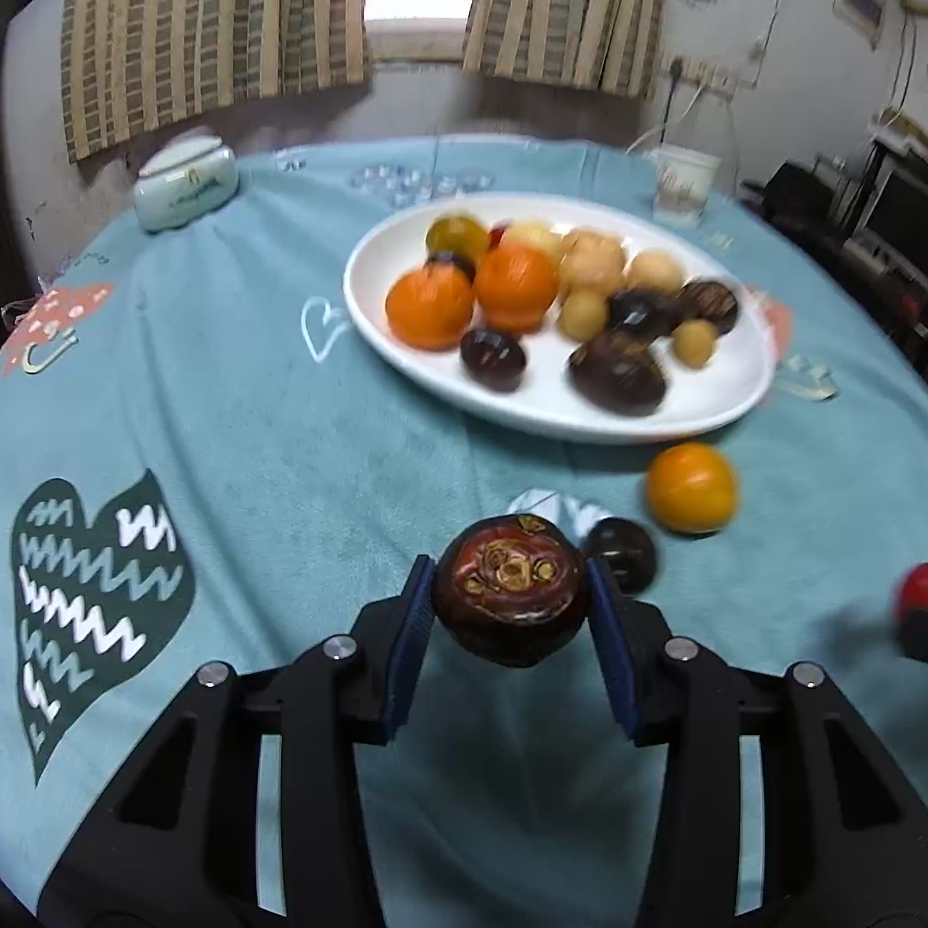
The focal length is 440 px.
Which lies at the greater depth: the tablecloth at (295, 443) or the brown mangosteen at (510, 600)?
tablecloth
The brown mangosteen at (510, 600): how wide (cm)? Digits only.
4
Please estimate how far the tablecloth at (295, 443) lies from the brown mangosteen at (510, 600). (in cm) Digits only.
13
